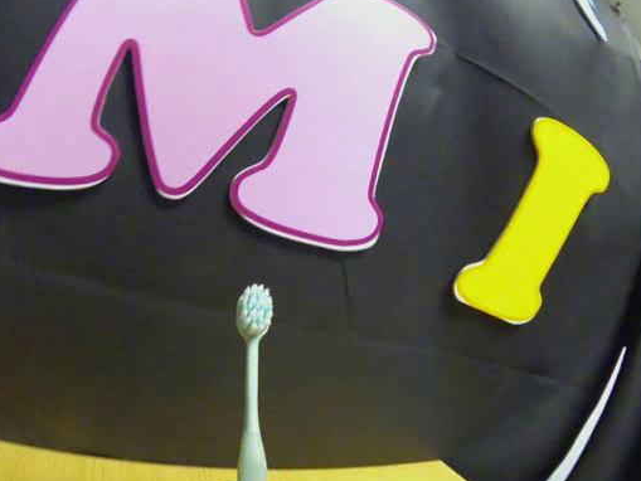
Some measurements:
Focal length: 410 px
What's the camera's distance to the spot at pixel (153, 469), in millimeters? Around 348 millimeters.
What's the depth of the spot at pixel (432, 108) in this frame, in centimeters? Around 38.5 centimeters.
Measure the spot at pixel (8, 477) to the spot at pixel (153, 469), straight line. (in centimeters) Around 16.8 centimeters.
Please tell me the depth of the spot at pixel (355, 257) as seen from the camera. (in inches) Around 14.8 inches.
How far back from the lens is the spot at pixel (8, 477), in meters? Around 0.229 meters.
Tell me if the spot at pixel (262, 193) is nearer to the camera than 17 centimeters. No.
